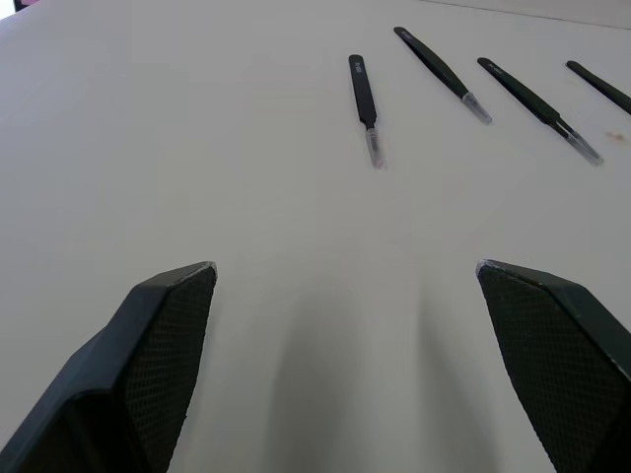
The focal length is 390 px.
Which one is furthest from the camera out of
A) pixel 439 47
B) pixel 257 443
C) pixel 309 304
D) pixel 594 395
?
pixel 439 47

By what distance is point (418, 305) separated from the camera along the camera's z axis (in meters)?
0.123

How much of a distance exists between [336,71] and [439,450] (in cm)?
18.7

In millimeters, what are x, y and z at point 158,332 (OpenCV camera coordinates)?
(-26, 16, 65)

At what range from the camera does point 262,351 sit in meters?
0.109

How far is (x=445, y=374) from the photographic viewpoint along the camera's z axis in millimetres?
109

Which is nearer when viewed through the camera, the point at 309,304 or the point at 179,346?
the point at 179,346

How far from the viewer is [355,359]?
0.111 m

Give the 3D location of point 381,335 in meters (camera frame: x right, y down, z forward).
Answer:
(0.020, 0.030, 0.116)

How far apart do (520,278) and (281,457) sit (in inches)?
2.72

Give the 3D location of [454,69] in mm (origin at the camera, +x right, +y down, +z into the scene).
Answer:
(80, -96, 223)

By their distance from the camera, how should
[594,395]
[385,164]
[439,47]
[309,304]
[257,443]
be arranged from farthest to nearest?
[439,47] → [385,164] → [309,304] → [257,443] → [594,395]

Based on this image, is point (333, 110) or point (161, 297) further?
point (333, 110)

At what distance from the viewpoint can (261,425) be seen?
9.7 cm

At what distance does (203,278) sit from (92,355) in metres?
0.034

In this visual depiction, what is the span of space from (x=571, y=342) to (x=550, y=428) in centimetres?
1.9

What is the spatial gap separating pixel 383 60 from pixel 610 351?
205 mm

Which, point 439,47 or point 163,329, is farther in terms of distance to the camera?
point 439,47

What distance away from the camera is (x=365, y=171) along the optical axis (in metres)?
0.163

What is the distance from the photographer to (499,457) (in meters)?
0.094

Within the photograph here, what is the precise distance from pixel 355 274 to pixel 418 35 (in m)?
0.192

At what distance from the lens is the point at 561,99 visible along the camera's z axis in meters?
0.209

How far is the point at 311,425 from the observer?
10.0 cm
